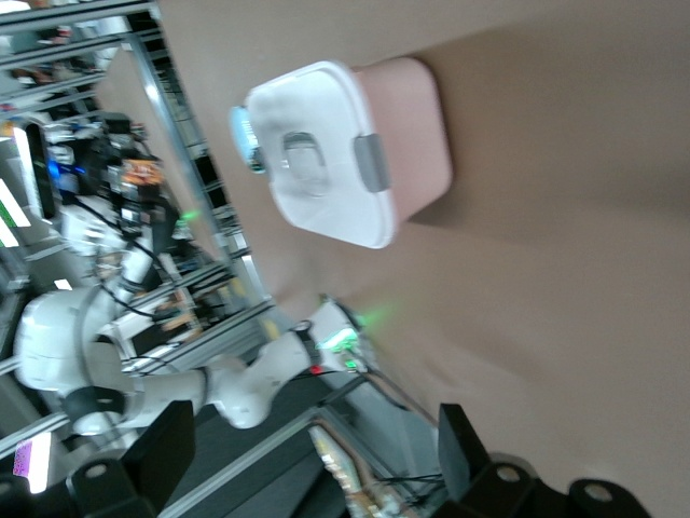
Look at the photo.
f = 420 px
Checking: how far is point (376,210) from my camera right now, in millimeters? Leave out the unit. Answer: 510
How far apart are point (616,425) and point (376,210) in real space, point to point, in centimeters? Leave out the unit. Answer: 42
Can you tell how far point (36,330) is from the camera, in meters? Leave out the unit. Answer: 0.65
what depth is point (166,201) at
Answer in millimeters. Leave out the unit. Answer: 543
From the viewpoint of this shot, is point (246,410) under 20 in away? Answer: Nope.
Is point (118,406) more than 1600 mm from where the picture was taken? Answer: Nope.
